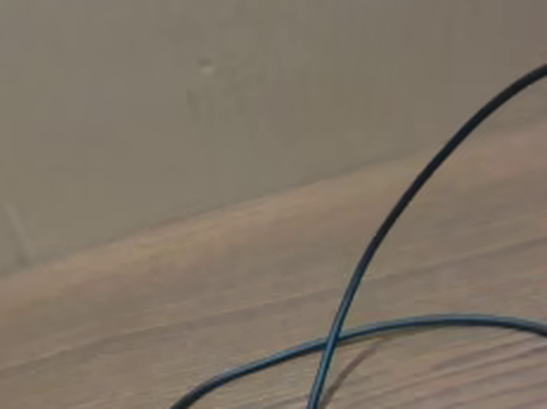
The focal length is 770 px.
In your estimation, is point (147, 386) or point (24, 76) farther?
point (24, 76)

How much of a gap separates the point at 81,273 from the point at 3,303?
0.067 metres

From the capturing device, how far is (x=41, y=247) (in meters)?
0.628

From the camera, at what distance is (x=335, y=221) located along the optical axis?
1.853ft

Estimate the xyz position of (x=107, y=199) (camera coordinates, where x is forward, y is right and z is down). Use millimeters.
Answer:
(621, -136, -4)

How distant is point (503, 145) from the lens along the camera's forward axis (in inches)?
23.88

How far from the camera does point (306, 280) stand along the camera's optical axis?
50.3 centimetres

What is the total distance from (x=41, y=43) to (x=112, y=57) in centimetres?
5.6

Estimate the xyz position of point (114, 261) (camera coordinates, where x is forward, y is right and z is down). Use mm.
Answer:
(599, -126, 45)

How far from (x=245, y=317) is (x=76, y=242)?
0.704 feet

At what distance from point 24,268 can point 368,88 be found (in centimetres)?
31.2

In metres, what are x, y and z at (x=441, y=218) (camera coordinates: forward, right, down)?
(0.532, 0.104, 0.010)

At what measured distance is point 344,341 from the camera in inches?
17.11

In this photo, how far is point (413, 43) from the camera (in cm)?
60.6

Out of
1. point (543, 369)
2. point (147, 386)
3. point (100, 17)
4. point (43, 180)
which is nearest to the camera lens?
point (543, 369)

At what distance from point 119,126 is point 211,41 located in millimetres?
96

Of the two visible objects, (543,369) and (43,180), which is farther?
(43,180)

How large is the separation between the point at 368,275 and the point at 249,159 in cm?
17.2

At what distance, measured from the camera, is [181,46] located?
585 millimetres

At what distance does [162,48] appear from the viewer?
1.917 ft

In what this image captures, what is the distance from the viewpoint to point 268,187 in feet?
2.077

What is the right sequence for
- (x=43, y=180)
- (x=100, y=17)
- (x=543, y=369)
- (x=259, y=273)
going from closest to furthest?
(x=543, y=369)
(x=259, y=273)
(x=100, y=17)
(x=43, y=180)

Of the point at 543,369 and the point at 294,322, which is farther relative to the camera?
the point at 294,322
